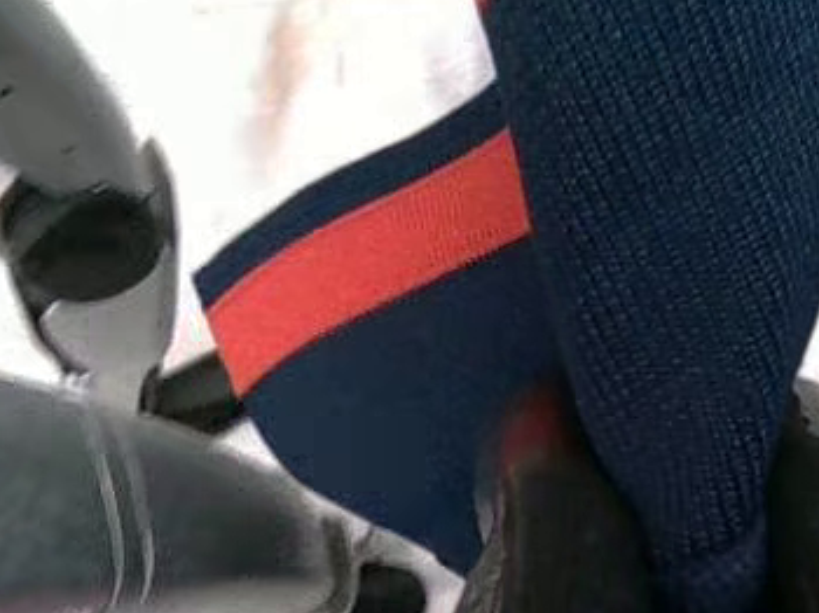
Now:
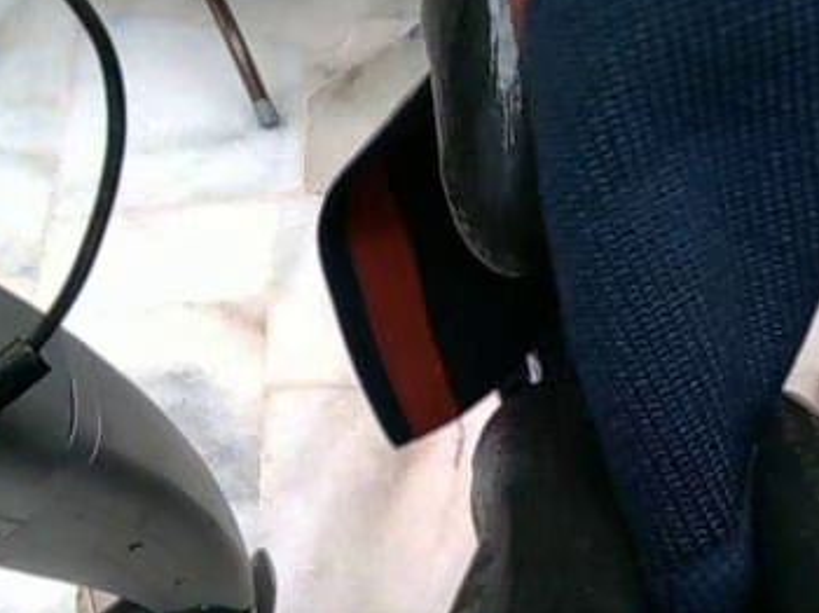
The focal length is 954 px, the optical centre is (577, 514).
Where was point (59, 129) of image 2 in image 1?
out of view
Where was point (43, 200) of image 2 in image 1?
out of view
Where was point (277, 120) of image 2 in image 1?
out of view
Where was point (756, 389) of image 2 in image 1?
on the gripper
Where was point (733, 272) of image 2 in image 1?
on the gripper
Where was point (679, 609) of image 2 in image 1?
on the gripper
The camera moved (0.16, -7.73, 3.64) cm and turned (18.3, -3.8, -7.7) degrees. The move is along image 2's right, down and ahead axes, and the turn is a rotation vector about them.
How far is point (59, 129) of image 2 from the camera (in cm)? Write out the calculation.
Match in image 1: out of view, so can't triangulate
Estimated depth ≈ 106.8 cm
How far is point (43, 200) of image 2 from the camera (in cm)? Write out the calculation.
Match in image 1: out of view, so can't triangulate
Estimated depth ≈ 102.5 cm
